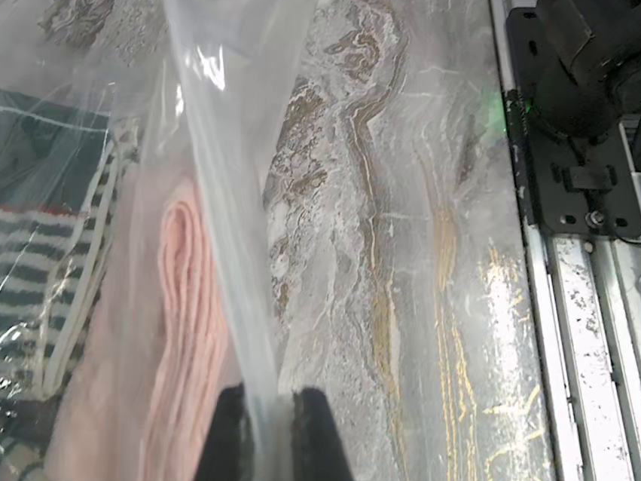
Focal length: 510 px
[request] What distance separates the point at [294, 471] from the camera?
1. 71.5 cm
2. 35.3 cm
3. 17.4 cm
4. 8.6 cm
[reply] 4
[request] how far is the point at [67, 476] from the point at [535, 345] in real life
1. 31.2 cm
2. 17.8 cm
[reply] 1
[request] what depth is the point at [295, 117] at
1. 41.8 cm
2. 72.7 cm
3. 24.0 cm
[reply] 1
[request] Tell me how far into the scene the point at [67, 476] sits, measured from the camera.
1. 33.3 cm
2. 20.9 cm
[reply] 1
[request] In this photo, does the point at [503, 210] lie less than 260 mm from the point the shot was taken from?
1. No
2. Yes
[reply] 1
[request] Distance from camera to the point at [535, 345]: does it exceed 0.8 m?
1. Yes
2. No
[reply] 2
